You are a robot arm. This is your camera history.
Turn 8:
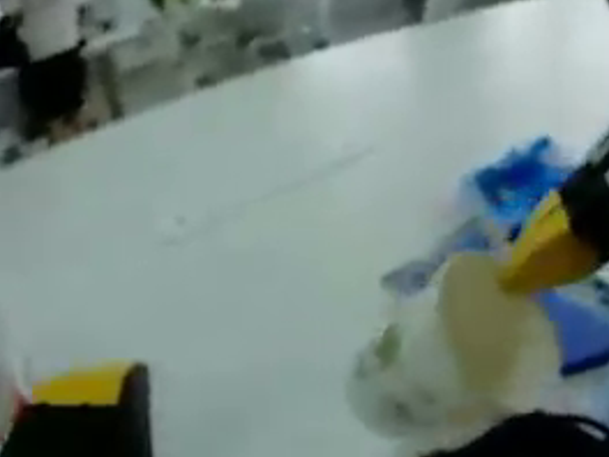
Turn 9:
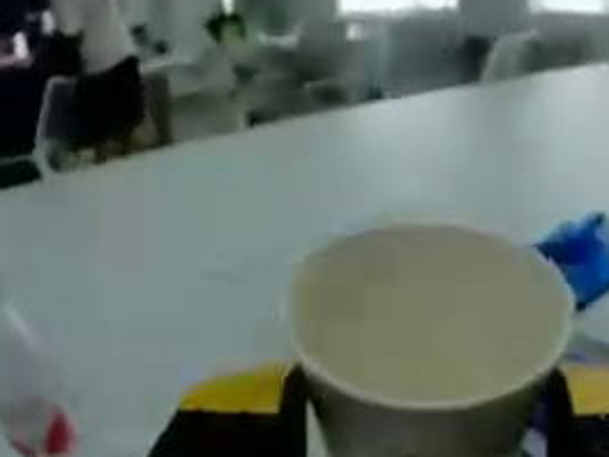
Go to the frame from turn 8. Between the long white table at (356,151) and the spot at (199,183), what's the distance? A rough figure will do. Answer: Looks like 21 cm.
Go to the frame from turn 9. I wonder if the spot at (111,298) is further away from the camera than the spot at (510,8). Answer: No.
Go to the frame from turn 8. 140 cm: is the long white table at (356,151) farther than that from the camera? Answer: No.
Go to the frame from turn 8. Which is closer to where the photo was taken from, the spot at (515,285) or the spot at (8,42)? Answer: The spot at (515,285), I think.
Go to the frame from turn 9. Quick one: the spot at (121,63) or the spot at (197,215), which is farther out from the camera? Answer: the spot at (121,63)
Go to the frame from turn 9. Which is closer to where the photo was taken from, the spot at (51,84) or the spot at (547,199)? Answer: The spot at (547,199) is closer.
